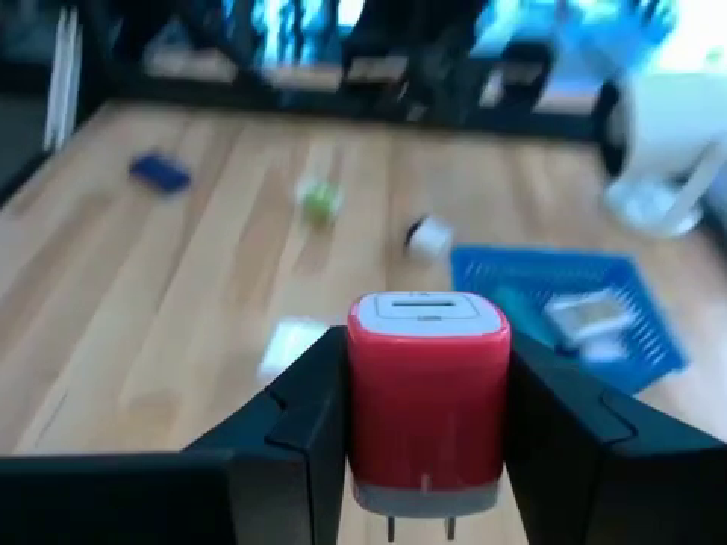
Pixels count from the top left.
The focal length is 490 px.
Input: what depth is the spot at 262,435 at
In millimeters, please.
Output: Approx. 62 mm.
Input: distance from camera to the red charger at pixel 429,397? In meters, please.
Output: Approx. 0.084 m.
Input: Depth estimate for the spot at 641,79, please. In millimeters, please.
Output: Approx. 452 mm.
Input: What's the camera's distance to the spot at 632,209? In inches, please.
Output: Approx. 20.9 in.
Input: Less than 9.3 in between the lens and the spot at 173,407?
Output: No.
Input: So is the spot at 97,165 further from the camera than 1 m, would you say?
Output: No.
